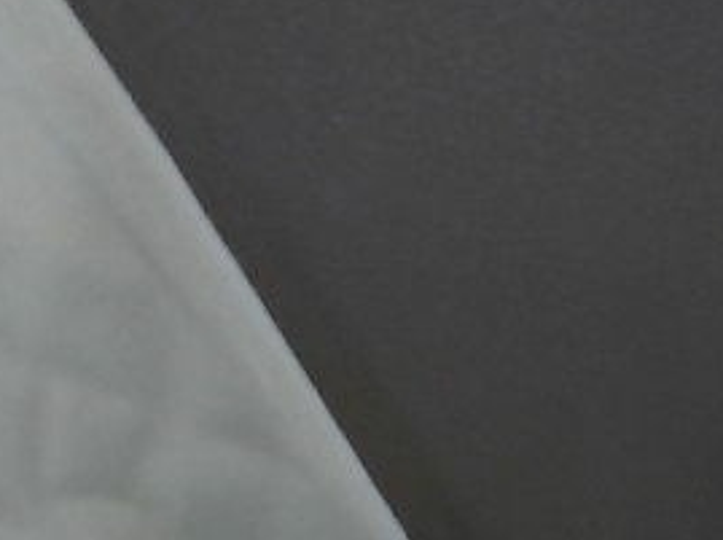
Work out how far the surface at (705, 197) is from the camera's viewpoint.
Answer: 15.2 cm
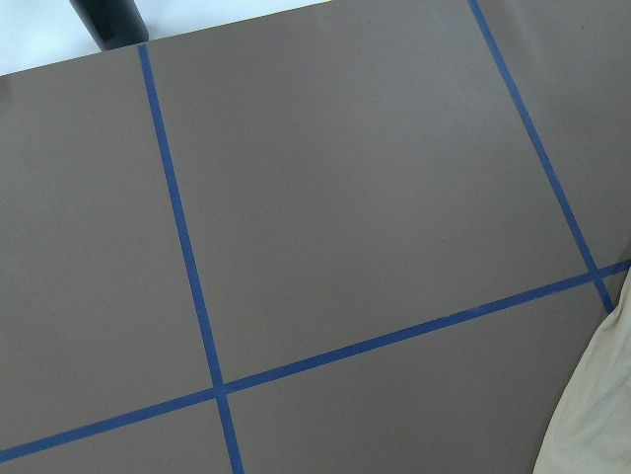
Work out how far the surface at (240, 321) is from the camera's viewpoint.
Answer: 45.5 cm
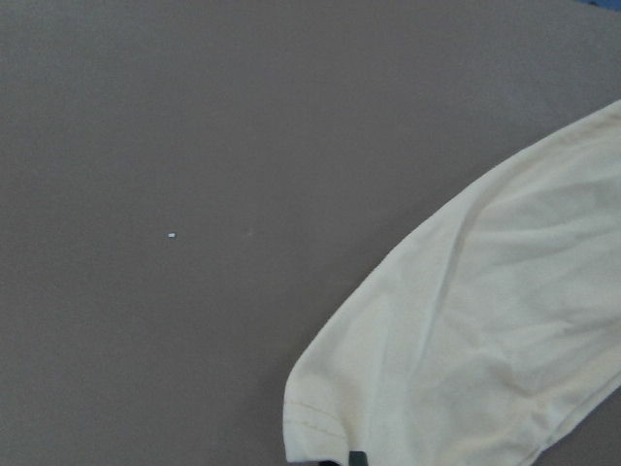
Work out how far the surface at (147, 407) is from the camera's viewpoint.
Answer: 17.9 cm
